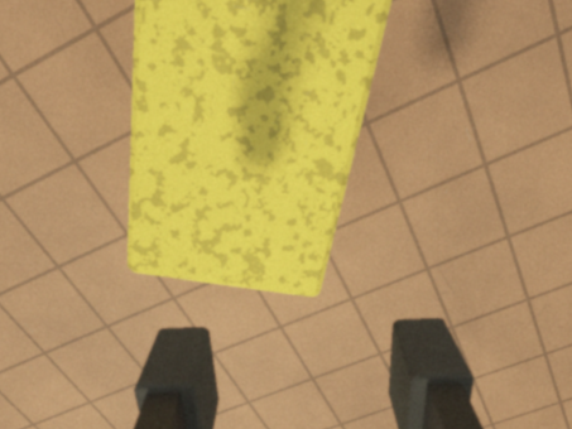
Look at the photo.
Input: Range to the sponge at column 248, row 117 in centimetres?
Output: Roughly 11.9cm from the viewpoint.
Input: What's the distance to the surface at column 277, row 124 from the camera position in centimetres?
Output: Estimated at 12.0cm.
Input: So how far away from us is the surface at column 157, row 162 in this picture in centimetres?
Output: The surface at column 157, row 162 sits about 12.5cm away.
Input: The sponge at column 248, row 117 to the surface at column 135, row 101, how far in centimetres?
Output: 3.0cm or so.
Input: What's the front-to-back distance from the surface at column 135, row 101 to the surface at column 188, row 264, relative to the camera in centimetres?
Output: Close to 2.1cm.
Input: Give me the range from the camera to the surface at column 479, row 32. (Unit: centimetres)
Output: About 13.8cm.
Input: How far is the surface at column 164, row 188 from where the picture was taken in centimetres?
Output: I'd say 12.8cm.
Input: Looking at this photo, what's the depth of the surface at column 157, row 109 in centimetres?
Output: 11.8cm or so.
